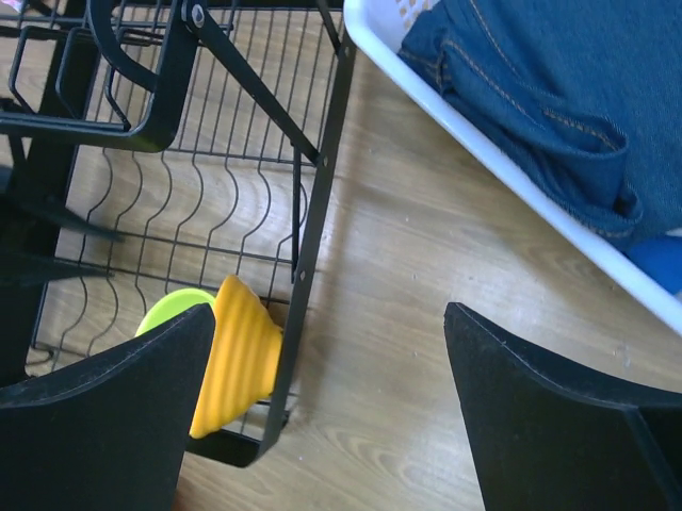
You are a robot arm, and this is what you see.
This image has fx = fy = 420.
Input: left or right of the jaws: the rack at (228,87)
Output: Left
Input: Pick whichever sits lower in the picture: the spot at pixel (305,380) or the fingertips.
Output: The spot at pixel (305,380)
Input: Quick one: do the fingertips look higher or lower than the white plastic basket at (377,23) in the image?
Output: Lower
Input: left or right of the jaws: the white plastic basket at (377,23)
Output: Right
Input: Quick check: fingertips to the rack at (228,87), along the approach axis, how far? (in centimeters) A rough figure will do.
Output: 33 cm
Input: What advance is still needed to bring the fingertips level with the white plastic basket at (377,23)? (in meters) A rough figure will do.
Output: 0.25 m
